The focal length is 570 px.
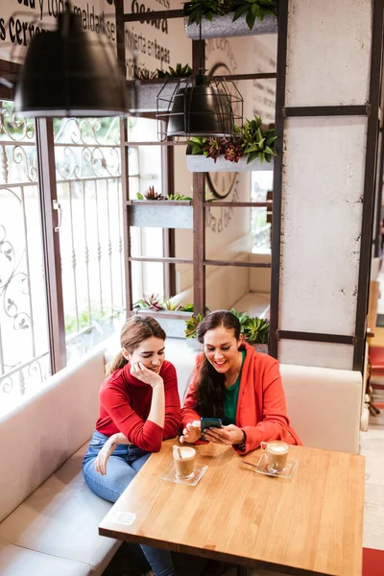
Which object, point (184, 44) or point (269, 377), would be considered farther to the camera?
point (184, 44)

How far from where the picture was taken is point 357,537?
179 cm

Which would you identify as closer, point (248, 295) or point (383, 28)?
point (383, 28)

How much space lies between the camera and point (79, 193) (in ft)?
12.8

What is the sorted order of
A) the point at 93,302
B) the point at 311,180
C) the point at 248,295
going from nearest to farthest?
the point at 311,180 → the point at 93,302 → the point at 248,295

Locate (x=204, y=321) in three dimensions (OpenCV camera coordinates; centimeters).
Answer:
(5, 15, 258)

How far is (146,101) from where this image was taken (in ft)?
11.7

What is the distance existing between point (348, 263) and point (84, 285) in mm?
1901

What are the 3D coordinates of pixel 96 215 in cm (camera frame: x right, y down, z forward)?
(-70, -53, 419)

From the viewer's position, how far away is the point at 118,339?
3.69 m

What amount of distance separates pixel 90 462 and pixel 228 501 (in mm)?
873

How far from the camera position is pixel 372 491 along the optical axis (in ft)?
11.1

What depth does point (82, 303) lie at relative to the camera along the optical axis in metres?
4.05

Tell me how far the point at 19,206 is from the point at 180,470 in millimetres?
1878

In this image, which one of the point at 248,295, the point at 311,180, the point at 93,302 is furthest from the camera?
the point at 248,295

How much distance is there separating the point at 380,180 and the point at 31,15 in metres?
6.56

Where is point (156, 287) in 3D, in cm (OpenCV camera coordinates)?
(-32, 0, 502)

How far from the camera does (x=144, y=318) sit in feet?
8.39

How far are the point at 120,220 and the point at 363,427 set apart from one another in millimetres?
2433

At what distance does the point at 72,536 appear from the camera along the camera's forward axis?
7.63 feet

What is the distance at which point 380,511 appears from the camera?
10.4 ft

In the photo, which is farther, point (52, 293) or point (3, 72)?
point (52, 293)

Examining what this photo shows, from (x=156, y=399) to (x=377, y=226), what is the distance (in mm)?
7741
